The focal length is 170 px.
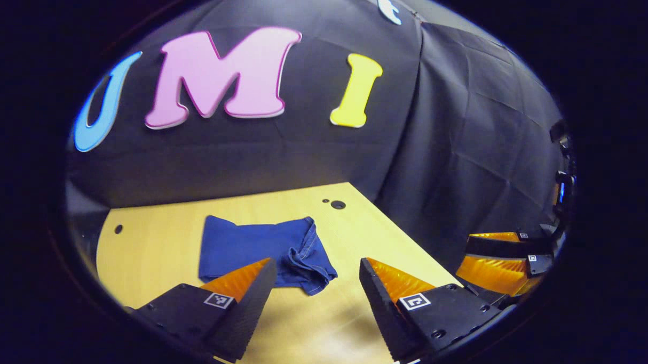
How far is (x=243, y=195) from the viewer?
381 mm

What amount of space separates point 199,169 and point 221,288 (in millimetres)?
306

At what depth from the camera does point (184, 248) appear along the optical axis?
0.687 feet

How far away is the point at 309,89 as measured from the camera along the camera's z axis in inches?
10.92

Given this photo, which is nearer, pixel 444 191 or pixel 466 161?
pixel 466 161

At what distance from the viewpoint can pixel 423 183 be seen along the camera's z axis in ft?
1.429

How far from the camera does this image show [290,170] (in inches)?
15.89

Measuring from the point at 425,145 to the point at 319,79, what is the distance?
0.327m

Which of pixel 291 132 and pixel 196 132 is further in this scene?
pixel 291 132

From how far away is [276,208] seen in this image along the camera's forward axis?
363 millimetres

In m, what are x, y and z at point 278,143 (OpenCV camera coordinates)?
(-0.094, -0.091, 0.336)

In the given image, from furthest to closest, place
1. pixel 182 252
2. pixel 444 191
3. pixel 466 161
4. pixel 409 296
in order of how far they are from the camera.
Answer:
pixel 444 191
pixel 466 161
pixel 182 252
pixel 409 296

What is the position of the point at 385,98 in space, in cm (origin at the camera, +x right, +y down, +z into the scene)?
(15.1, -23.3, 35.3)

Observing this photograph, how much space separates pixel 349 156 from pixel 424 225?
13.53 inches

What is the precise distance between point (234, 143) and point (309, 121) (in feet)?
0.522

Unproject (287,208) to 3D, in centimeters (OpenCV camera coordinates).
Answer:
(-8.0, 6.7, 37.0)

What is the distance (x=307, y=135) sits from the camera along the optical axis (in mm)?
355

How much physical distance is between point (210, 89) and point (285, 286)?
1.201ft

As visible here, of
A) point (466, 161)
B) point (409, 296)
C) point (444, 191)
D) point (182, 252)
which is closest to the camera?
point (409, 296)

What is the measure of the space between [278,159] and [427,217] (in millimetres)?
466

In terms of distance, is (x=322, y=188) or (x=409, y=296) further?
(x=322, y=188)

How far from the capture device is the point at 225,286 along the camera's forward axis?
0.074 metres

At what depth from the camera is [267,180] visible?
0.390 meters
